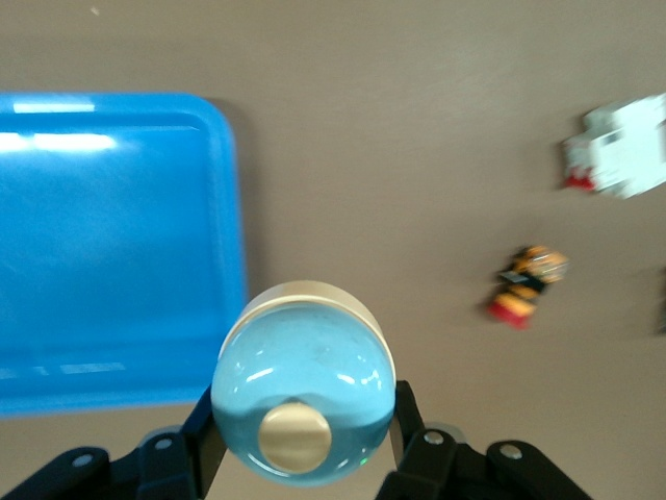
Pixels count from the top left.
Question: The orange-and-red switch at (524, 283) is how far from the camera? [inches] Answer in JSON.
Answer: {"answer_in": 14.5}

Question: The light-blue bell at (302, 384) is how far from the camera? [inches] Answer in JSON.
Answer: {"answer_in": 4.4}

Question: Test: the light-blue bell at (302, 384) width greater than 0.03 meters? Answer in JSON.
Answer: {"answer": true}

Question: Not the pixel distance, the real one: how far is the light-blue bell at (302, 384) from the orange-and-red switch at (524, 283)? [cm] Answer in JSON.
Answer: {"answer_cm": 31.6}

